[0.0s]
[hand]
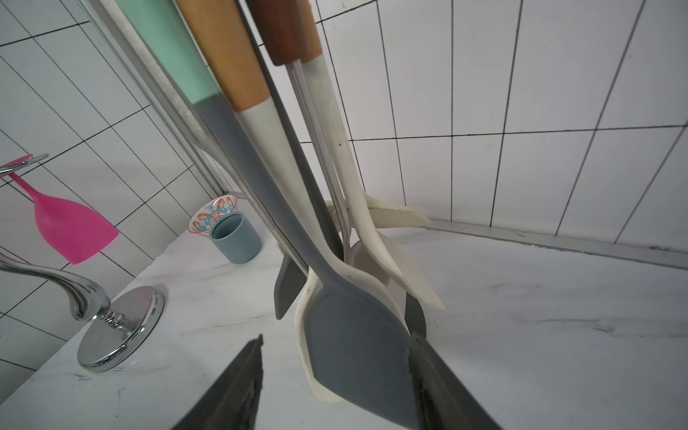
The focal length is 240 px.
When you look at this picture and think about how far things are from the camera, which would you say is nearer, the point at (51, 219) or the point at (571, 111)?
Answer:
The point at (571, 111).
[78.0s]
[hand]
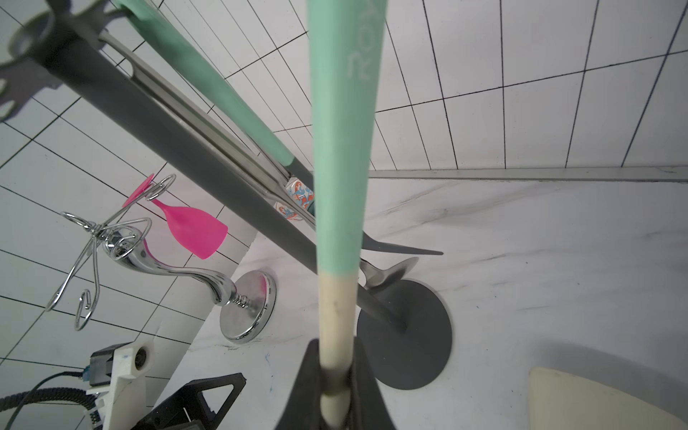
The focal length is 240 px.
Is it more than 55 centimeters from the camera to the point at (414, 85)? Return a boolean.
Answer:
False
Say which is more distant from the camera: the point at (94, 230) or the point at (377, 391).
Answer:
The point at (94, 230).
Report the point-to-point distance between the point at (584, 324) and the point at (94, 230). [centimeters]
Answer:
Approximately 62.1 centimeters.
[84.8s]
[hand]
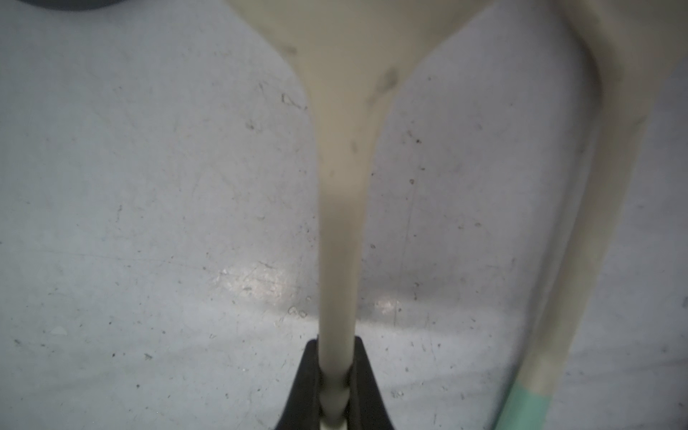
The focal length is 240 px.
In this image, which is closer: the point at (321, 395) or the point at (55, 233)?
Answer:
The point at (321, 395).
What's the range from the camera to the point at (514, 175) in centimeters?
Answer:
Approximately 9.1 centimeters.
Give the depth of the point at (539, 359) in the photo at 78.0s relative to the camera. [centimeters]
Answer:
Approximately 26.5 centimeters.
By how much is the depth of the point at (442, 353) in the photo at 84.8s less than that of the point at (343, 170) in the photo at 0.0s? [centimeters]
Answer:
4.2 centimeters.
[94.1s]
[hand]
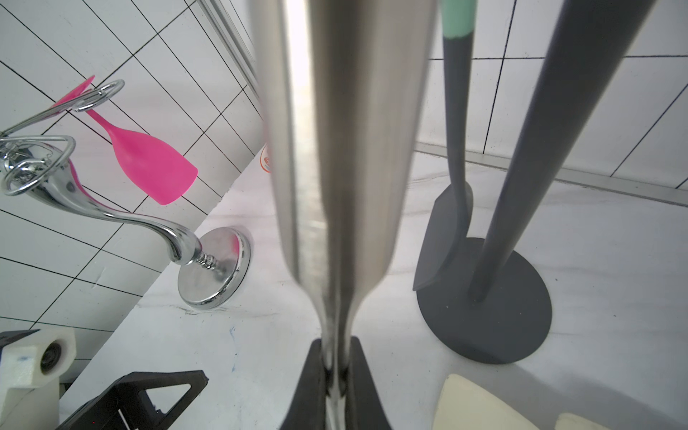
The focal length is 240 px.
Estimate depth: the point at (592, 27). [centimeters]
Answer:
Approximately 7.0 centimeters.
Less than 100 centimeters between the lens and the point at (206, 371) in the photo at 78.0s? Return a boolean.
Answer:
True
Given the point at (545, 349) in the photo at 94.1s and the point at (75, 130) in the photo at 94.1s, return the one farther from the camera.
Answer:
The point at (75, 130) in the photo at 94.1s.
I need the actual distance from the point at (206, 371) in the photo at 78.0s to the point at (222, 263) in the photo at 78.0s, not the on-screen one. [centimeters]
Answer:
Approximately 25.4 centimeters.
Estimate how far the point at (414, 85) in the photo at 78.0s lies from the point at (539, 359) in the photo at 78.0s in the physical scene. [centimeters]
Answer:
Approximately 37.3 centimeters.
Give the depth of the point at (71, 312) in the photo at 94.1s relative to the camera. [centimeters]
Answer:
Approximately 46.4 centimeters.
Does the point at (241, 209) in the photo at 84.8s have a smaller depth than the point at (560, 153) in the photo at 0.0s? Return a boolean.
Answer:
True
